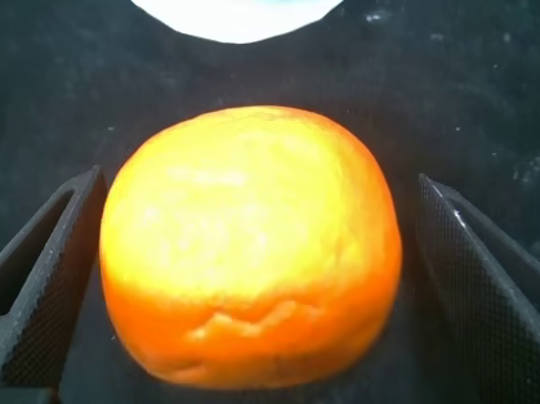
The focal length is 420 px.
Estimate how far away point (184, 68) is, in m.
0.144
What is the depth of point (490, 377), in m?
0.086
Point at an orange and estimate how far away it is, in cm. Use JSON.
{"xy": [250, 239], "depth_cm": 7.2}
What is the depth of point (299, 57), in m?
0.140
